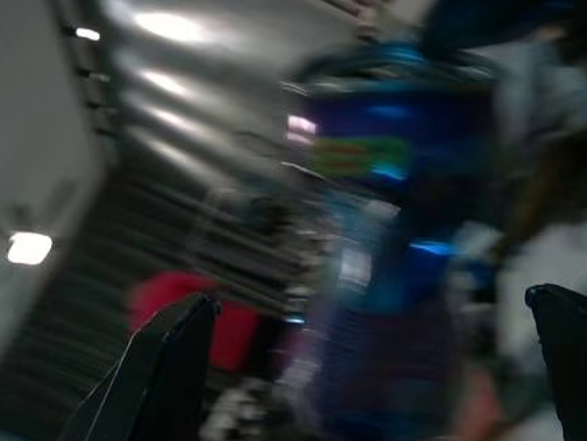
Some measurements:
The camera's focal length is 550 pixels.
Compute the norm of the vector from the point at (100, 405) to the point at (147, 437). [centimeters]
0.8 cm.
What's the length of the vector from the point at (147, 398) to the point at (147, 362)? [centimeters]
0.7 cm.
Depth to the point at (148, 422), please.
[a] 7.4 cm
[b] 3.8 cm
a
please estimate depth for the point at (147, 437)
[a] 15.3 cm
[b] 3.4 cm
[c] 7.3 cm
c
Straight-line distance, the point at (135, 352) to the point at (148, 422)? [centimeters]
1.3 cm.
